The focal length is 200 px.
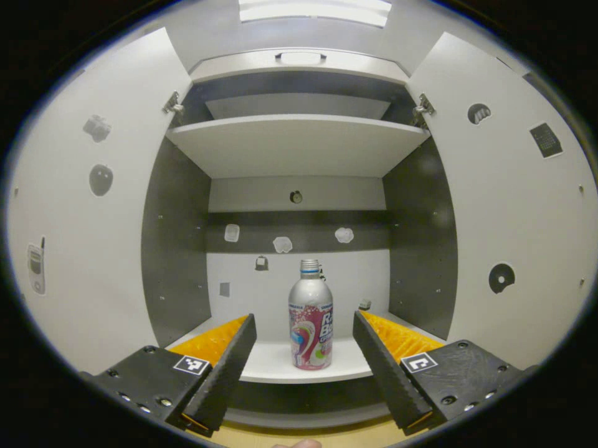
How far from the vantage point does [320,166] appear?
1.500 feet

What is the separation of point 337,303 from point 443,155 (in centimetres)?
43.8

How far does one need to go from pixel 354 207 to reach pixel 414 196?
17.0 centimetres

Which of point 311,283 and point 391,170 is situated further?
point 391,170

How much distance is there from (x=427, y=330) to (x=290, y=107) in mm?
644

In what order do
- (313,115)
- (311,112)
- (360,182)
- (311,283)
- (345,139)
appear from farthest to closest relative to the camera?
(360,182) > (311,112) > (345,139) > (313,115) > (311,283)

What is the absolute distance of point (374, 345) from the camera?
9.2cm

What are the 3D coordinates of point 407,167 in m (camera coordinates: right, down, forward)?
(0.241, -0.148, 0.384)

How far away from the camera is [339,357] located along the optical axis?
0.809 ft

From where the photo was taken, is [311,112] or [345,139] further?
[311,112]

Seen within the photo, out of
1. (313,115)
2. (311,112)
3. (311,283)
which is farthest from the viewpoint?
(311,112)

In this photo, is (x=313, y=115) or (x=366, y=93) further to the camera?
(x=366, y=93)

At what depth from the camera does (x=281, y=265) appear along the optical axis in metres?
0.469

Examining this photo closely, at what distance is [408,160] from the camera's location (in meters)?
0.372

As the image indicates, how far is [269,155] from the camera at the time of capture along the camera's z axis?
39.5cm

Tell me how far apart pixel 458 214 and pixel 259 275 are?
43.9cm

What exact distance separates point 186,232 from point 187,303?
0.171 m

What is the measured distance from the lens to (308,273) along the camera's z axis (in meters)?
0.247

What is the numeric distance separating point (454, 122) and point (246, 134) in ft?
1.153

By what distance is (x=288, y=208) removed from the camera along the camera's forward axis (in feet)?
1.621

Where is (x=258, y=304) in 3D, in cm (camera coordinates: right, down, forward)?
(-10.3, 22.5, 44.8)

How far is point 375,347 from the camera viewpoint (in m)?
0.090

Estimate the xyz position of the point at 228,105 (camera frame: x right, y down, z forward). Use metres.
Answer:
(-0.177, -0.334, 0.389)
